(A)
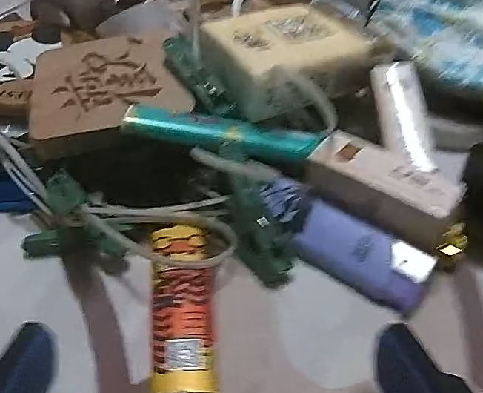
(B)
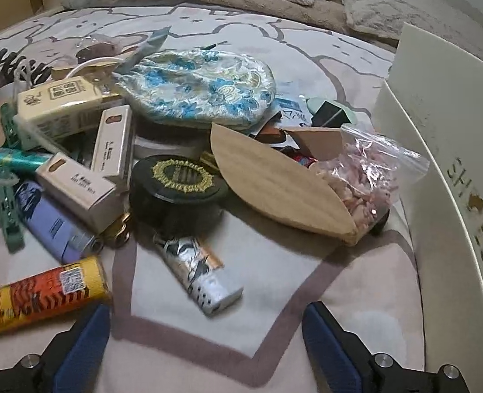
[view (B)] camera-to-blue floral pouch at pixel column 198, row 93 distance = 16.5 centimetres.
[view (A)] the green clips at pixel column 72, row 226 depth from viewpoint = 17.5 centimetres.
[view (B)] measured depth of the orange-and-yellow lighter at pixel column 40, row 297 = 8.6 centimetres.
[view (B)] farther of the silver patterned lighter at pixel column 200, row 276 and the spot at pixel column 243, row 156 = The spot at pixel column 243, row 156.
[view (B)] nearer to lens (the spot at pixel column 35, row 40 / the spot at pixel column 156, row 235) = The spot at pixel column 156, row 235.
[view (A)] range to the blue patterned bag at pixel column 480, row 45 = 18.7 centimetres.
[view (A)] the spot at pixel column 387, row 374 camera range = 10.2 centimetres.
